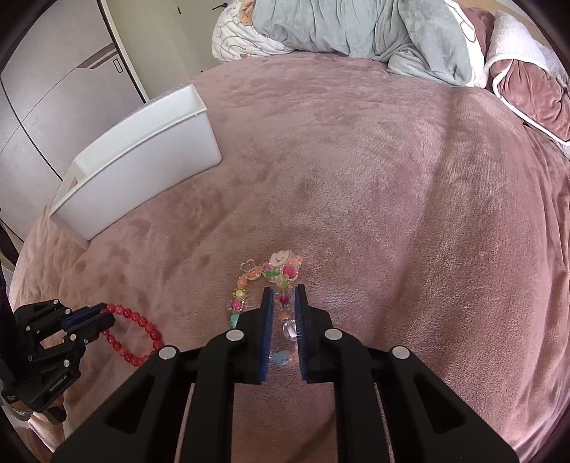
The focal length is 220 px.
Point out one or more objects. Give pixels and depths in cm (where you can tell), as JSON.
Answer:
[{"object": "white bin", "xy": [142, 160], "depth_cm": 23.1}, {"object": "multicoloured charm bracelet", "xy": [249, 278]}]

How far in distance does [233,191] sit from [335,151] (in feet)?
0.41

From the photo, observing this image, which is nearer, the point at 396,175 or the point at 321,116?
the point at 396,175

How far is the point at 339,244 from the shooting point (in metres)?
0.17

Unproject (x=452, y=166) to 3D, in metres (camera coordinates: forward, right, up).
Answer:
(0.188, 0.193, 0.080)

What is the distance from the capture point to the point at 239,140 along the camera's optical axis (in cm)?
31.3

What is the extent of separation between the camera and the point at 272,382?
12.2 cm

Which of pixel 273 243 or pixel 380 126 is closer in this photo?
pixel 273 243

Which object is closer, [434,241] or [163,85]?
[434,241]

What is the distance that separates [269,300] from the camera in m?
0.10

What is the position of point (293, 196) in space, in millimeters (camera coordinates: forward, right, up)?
(208, 8, 38)

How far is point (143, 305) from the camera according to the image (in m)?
0.18

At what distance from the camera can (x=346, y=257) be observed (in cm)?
16.0

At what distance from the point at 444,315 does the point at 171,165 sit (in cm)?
34.2

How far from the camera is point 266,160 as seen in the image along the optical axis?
26.1 centimetres

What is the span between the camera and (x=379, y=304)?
0.464 ft

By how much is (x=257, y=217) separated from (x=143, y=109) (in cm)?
33.2

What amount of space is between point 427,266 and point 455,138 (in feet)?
0.69
